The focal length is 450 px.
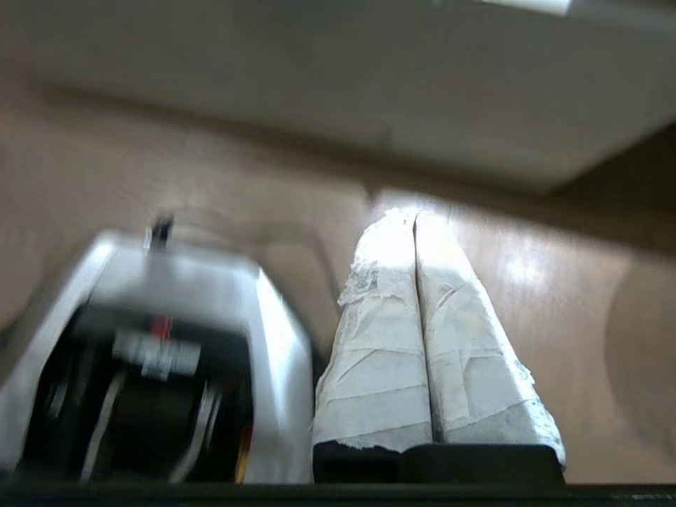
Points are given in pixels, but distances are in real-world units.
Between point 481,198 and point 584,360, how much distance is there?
372mm

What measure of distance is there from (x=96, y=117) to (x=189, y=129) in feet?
0.649

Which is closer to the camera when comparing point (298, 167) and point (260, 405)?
point (260, 405)

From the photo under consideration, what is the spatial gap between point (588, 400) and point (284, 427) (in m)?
0.585

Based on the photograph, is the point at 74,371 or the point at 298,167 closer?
the point at 74,371

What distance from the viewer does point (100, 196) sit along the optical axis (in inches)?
37.69

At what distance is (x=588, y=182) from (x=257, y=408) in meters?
0.742

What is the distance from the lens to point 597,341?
83.7 centimetres

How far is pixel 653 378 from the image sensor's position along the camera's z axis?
0.822 m

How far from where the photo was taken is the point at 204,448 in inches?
26.42

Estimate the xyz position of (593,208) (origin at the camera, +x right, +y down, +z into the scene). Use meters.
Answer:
(0.509, -0.090, 0.861)

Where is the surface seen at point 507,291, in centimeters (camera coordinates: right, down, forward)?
(33.1, 7.5, 86.1)

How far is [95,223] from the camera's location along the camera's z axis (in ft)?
3.133

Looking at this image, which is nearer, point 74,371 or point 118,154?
point 74,371

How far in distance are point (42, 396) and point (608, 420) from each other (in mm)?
951

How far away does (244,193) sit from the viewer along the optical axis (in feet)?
3.040

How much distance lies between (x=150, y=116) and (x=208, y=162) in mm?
156

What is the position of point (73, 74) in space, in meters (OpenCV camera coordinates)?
(-0.501, -0.340, 0.901)

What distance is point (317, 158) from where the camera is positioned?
0.916m

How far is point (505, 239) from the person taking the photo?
2.853 feet

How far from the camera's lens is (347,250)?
35.34 inches
